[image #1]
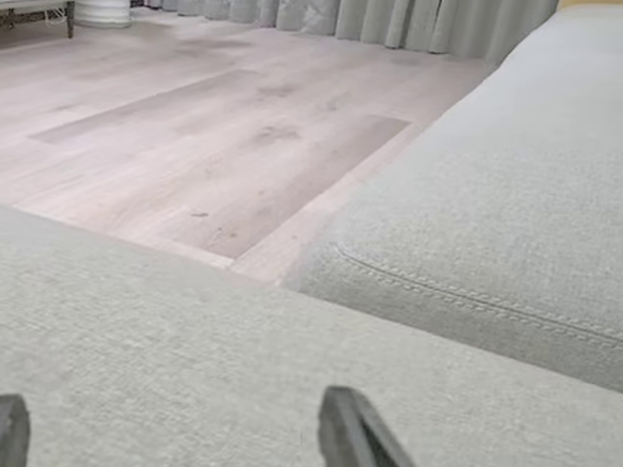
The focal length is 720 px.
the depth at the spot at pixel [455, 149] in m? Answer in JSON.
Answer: {"result_m": 0.70}
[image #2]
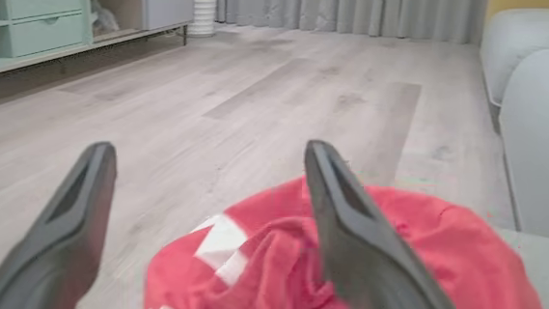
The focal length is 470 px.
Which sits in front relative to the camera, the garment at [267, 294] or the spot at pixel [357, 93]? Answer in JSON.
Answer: {"result": "garment at [267, 294]"}
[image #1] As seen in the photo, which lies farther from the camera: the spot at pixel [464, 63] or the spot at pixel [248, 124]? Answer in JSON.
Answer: {"result": "spot at pixel [464, 63]"}
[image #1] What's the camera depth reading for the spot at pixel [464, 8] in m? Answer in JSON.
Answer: {"result_m": 3.55}
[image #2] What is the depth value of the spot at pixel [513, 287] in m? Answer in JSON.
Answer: {"result_m": 0.23}
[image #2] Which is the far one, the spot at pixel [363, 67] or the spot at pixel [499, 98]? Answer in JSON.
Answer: {"result": "spot at pixel [363, 67]"}
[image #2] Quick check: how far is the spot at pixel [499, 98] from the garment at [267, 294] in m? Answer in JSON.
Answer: {"result_m": 1.76}
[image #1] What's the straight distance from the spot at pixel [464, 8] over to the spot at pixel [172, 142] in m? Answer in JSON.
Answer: {"result_m": 2.10}
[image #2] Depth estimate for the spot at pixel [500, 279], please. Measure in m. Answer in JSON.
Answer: {"result_m": 0.24}
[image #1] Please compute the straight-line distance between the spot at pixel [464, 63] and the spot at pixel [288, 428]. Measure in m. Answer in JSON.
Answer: {"result_m": 3.33}
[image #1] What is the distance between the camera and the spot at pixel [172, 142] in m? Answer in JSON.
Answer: {"result_m": 1.85}
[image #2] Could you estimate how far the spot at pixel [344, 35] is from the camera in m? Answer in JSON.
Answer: {"result_m": 3.61}
